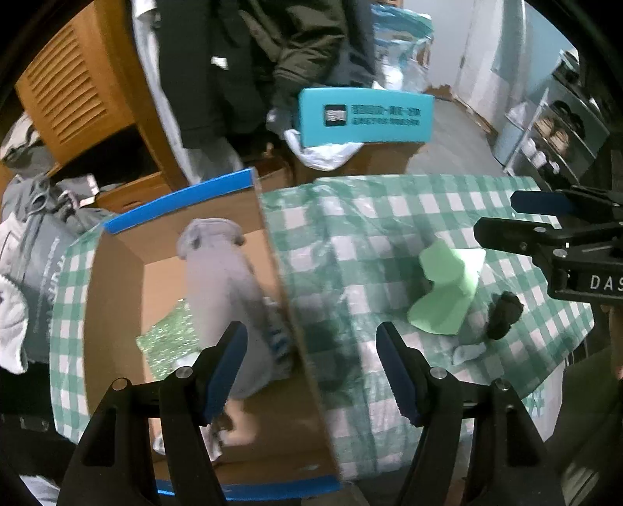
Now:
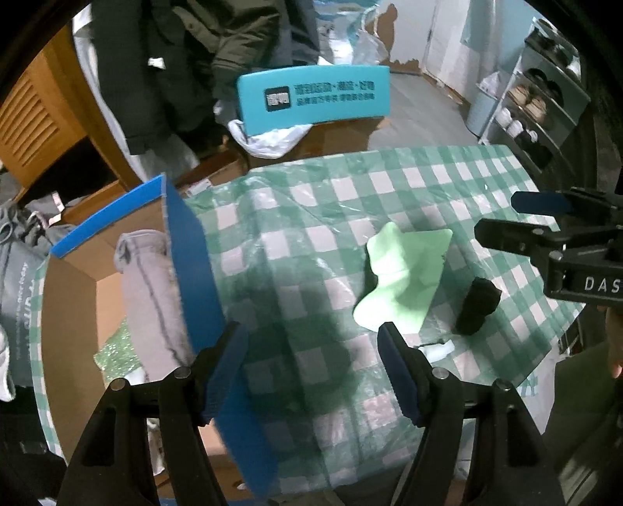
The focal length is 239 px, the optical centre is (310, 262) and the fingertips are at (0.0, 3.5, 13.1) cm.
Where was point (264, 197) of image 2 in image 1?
[332, 205]
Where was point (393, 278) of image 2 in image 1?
[440, 287]
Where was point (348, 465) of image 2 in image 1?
[395, 450]
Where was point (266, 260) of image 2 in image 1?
[336, 260]
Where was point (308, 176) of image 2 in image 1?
[369, 191]
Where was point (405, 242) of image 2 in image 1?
[450, 257]
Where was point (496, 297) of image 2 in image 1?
[519, 309]
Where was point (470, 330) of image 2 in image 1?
[497, 336]
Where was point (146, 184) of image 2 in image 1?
[233, 175]
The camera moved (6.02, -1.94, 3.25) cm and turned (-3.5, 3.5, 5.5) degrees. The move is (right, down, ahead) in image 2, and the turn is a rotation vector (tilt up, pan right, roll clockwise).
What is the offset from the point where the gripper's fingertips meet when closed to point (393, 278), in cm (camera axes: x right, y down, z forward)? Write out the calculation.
Same point in image 1: (440, 287)
Lens distortion: too large to triangulate
Depth by eye ~ 22.7 cm
Right of the camera ~ 8.3 cm
Down from the camera ~ 1.6 cm
From the fingertips = (right, down, depth) - fingertips = (8.3, 1.6, 22.7) - (0.0, 3.5, 13.1) = (8.3, -1.9, 9.6) cm
Is that point where the fingertips would close? no
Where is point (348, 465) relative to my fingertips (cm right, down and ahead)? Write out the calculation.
Same point in image 1: (395, 450)
Lens distortion: too large to triangulate
Depth by eye ~ 17.2 cm
Right of the camera ~ 3.8 cm
Down from the camera ~ 20.3 cm
From the fingertips = (right, down, depth) - fingertips = (3.8, 20.3, 17.2) - (0.0, 3.5, 13.1) = (3.8, 16.8, 4.1) cm
Is that point where the fingertips would close? no
